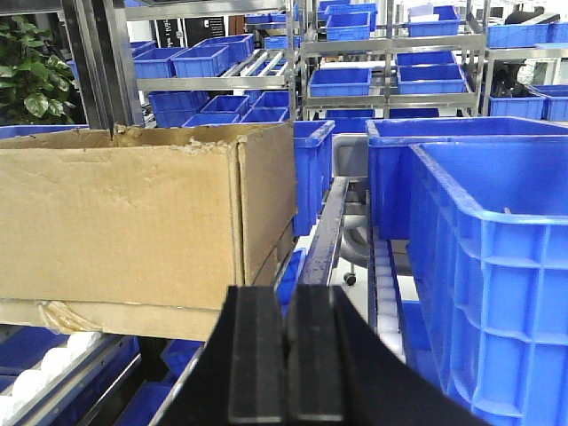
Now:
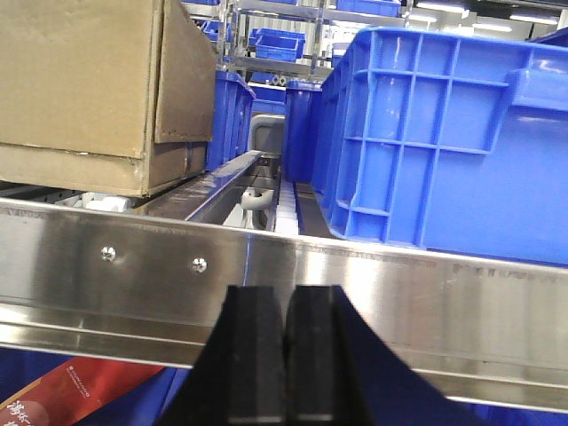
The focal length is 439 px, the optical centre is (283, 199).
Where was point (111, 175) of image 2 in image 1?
[208, 325]
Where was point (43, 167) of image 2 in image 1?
[144, 320]
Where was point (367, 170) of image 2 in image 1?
[489, 362]
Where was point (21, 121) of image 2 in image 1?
[120, 282]
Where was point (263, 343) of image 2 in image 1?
on the gripper
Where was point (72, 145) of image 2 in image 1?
[168, 301]
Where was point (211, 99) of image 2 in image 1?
[293, 175]
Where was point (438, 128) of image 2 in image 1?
out of view
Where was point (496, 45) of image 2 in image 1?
out of view
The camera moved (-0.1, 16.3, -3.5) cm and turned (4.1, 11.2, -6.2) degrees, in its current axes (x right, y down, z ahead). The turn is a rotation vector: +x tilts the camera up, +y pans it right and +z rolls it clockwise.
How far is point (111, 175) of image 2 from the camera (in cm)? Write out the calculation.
In image 1: (208, 325)
Lens distortion: small
Without the rotation = (208, 325) rotated by (-4.1, -11.2, 6.2) degrees = (96, 354)
Shift in y = 354 - 175 = 179 px
Pixels from centre = 354 - 199 = 155 px
Depth = (focal length * move down - pixels from centre * move ahead) / shift = (439 * 16.3 - 155 * (-3.5)) / 179 = (7155.7 - (-542.5)) / 179 = 7698.2 / 179 = 43.0 cm
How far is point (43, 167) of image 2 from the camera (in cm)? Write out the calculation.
In image 1: (144, 320)
Lens distortion: small
Without the rotation = (144, 320) rotated by (-4.1, -11.2, 6.2) degrees = (21, 345)
Shift in y = 345 - 167 = 178 px
Pixels from centre = 345 - 199 = 146 px
Depth = (focal length * move down - pixels from centre * move ahead) / shift = (439 * 16.3 - 146 * (-3.5)) / 178 = (7155.7 - (-511)) / 178 = 7666.7 / 178 = 43.1 cm
